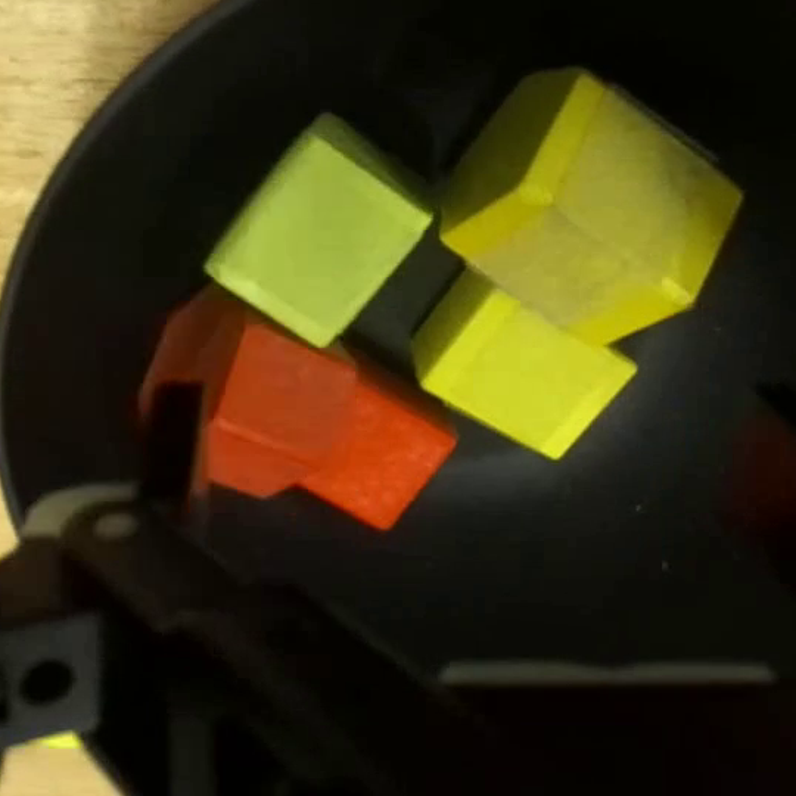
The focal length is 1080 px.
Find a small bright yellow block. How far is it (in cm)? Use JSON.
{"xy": [521, 376], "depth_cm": 22.0}
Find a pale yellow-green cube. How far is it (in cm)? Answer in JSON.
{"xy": [319, 235], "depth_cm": 19.9}
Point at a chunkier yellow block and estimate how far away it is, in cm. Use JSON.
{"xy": [606, 207], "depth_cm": 18.6}
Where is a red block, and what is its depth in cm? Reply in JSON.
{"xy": [277, 404], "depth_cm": 20.8}
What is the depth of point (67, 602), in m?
0.112
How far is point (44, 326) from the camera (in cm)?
18.0
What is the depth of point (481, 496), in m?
0.256
